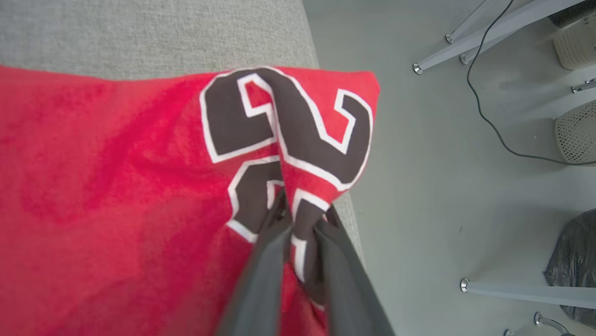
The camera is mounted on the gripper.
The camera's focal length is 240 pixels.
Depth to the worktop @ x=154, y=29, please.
135 millimeters
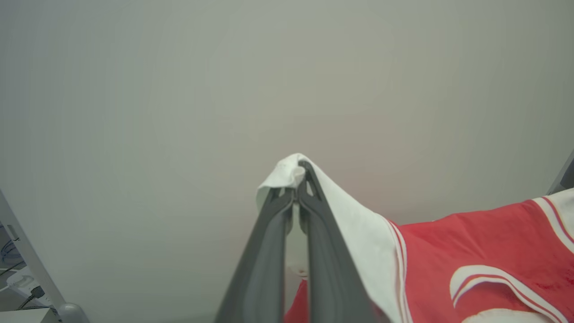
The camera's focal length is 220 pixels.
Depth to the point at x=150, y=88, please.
290 millimeters
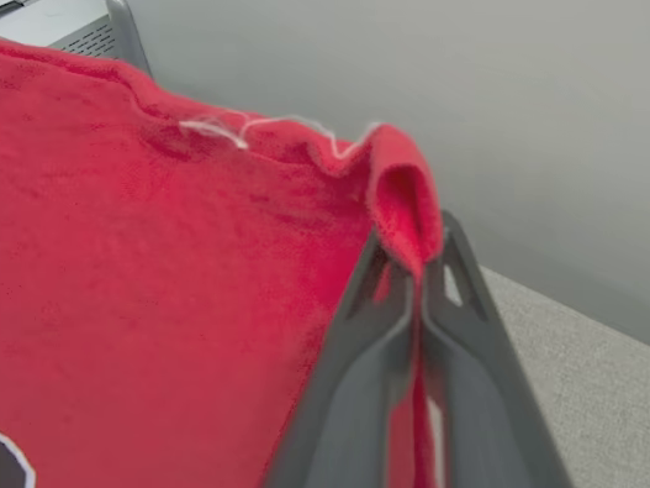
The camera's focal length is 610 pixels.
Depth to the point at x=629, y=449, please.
346 millimeters
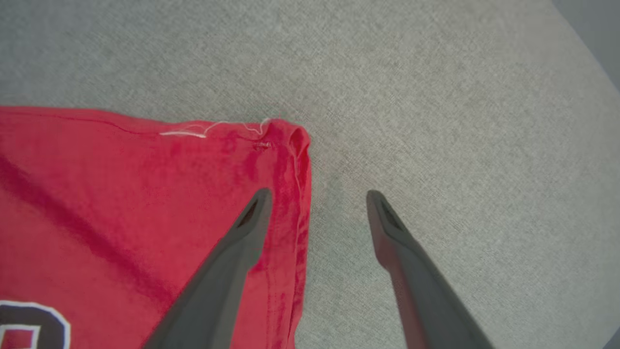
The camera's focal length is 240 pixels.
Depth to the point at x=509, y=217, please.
181 millimeters
